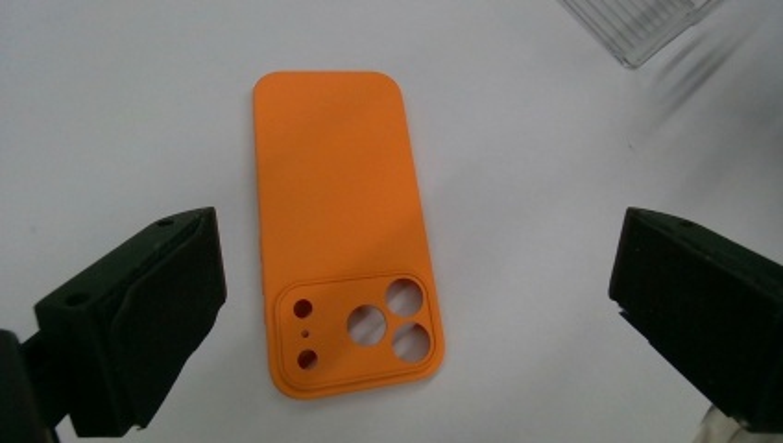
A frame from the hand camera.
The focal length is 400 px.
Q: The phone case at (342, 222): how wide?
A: 7.4 cm.
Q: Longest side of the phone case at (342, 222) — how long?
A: 15.1 cm.
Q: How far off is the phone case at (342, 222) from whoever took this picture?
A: 18.3 cm.
